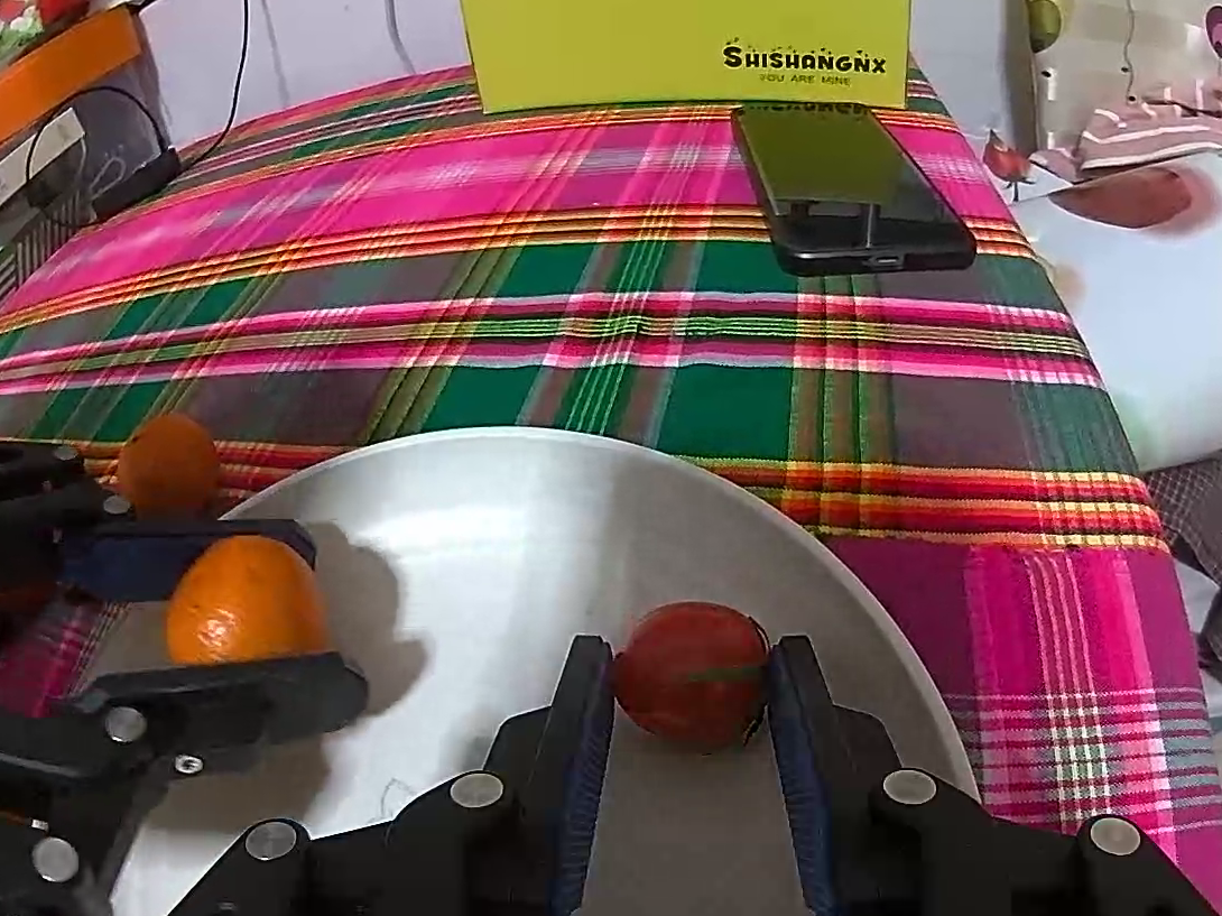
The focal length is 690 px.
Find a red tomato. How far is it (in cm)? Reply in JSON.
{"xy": [695, 674], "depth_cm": 11.3}
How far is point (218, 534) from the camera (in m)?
0.123
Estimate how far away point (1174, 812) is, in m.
0.104
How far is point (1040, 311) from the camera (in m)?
0.210
